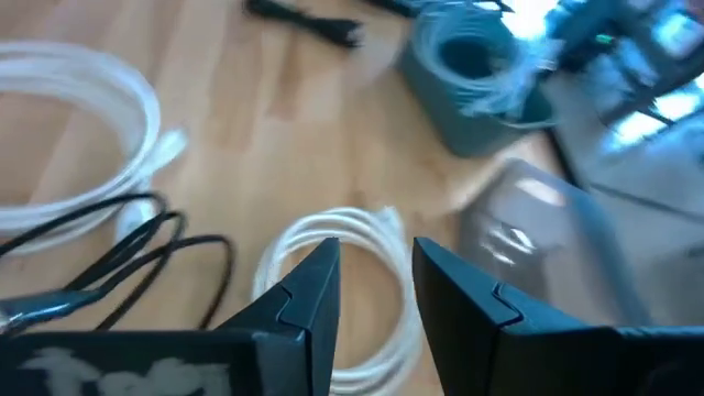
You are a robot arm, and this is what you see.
Q: Along the approach axis only, how far from the fingertips to the blue bin at (449, 114)? Round it.
A: approx. 0.33 metres
Q: Is the blue bin at (449, 114) positioned to the left or right of the gripper in this frame?
A: right
